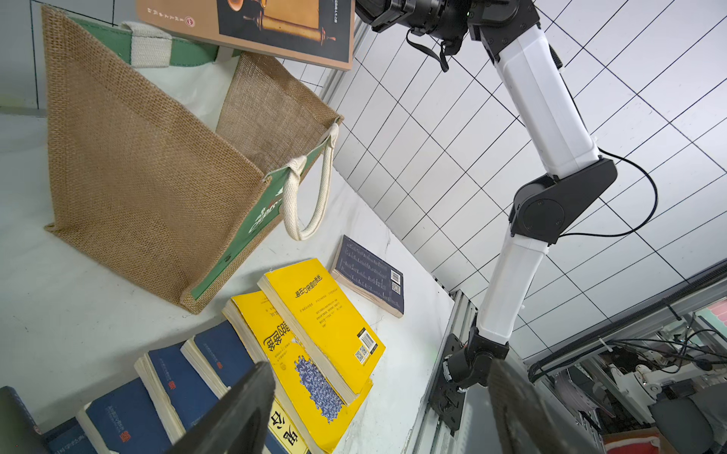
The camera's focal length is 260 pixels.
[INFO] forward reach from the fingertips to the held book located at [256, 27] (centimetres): 27.6
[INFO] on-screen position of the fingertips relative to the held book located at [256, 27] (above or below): below
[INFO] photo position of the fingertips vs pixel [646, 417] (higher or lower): higher
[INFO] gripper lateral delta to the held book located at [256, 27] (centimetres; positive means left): 13.0
